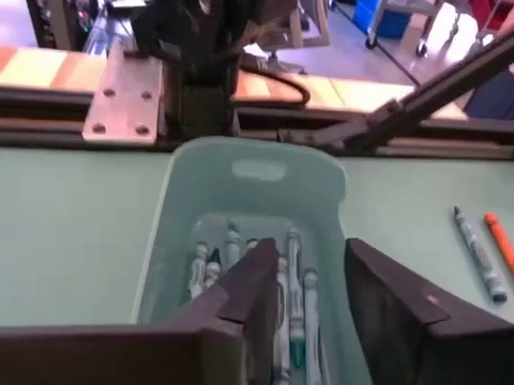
- Is the gripper going to be short of the orange crayon at (496, 229) even after moving 0.069 m in the direction it points? Answer in JSON.
- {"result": true}
- Give the horizontal offset in the image from the fingertips to the grey-blue crayon at (492, 281). I need it in metres. Answer in JSON. Positive means left.
- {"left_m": -0.135}
- How far to go forward till I'm level with the grey-blue crayon at (492, 281) in metres? Answer in JSON.
- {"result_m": 0.106}
- How far to the side of the end effector does the orange crayon at (496, 229) lie in metres? Answer in JSON. Count left as positive.
- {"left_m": -0.164}
